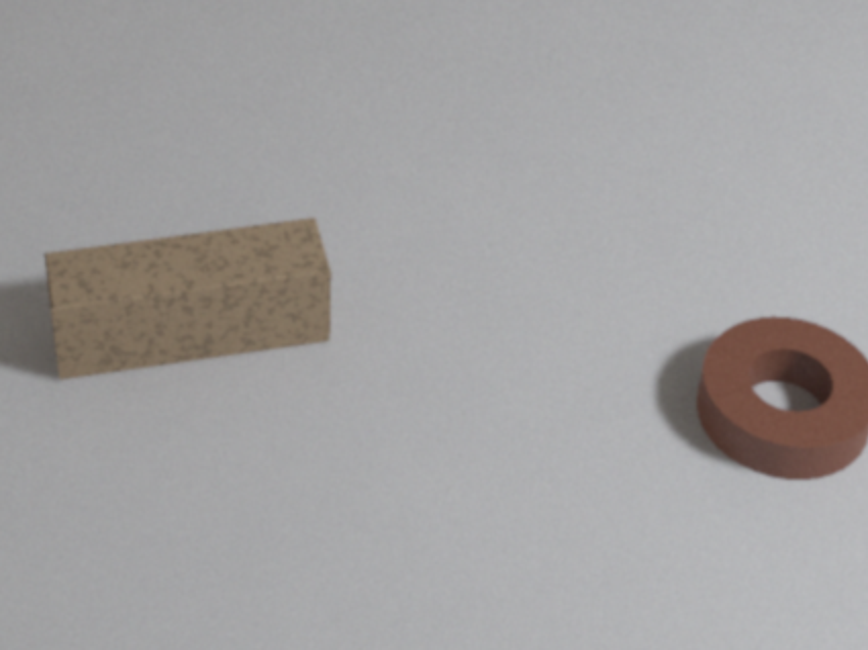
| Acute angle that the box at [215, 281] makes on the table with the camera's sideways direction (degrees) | 14 |
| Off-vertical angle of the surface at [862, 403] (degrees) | 90 |
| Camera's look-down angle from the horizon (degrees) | 46 |
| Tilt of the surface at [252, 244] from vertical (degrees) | 90 |
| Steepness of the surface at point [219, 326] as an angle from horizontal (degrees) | 90 |
